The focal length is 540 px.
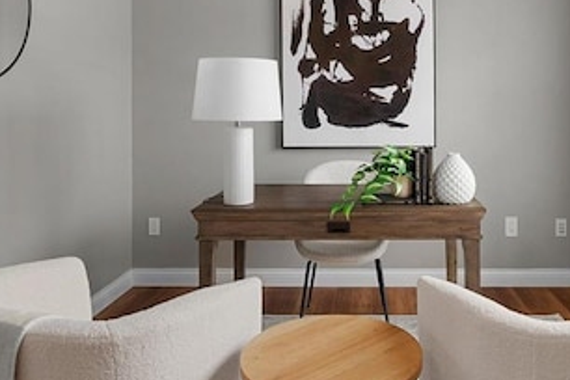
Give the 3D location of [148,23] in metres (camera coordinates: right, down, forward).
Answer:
(-0.85, -1.06, 3.48)

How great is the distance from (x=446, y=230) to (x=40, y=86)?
1943 mm

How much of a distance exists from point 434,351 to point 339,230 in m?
1.00

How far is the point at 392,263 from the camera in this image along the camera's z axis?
136 inches

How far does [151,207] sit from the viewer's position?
361 cm

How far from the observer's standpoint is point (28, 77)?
2.56 m

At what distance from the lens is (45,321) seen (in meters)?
1.12

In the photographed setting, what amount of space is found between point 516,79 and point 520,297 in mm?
1323

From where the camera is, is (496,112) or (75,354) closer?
(75,354)

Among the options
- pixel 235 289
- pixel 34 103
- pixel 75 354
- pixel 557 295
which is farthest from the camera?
pixel 557 295

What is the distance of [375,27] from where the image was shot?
10.6 ft

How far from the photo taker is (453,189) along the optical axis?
2174 mm

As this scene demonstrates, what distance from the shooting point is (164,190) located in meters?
3.58

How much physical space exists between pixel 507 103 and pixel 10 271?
2765 mm

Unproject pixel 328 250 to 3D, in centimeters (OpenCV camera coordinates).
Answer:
(22, 28, 264)

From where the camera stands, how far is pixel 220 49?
3.42 m

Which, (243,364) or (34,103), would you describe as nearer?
(243,364)

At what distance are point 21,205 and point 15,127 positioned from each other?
342 millimetres

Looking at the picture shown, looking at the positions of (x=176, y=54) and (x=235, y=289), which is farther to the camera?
(x=176, y=54)

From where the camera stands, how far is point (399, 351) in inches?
49.4

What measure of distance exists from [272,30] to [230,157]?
51.6 inches

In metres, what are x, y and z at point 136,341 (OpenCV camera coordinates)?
(-0.26, 0.27, 1.07)

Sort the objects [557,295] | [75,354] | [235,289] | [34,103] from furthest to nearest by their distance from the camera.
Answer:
1. [557,295]
2. [34,103]
3. [235,289]
4. [75,354]
